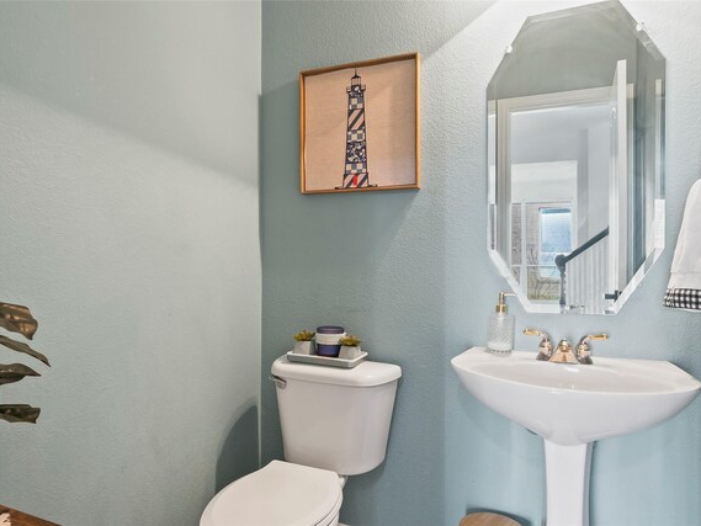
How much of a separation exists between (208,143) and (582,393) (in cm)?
134

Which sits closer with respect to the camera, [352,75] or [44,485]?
[44,485]

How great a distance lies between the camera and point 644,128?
1.42 m

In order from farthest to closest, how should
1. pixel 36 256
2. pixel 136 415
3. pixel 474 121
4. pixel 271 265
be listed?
pixel 271 265, pixel 474 121, pixel 136 415, pixel 36 256

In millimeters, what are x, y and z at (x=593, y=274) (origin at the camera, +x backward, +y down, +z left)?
(-1469, 34, -752)

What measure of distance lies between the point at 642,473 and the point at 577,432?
43 centimetres

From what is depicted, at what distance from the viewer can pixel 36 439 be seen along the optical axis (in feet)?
3.56

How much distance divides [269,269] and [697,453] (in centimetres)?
152

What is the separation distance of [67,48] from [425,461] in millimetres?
1621

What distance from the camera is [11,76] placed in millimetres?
1037

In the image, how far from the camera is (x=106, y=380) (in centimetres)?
125

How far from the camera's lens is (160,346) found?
4.64 feet

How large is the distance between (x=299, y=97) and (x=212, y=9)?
0.42 metres

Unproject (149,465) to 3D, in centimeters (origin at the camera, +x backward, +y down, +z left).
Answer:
(-137, 58, 58)

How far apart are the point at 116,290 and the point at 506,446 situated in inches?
50.5

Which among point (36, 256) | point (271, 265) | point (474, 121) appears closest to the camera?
point (36, 256)

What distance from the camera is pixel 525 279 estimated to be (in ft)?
5.03

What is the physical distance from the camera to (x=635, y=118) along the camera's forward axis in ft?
4.70

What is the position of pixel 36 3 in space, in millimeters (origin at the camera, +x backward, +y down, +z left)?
(-1082, -592, 716)

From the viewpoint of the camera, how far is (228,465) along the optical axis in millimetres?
1709

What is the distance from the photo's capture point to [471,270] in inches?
62.8

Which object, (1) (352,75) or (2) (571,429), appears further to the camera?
(1) (352,75)

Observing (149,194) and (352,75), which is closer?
(149,194)
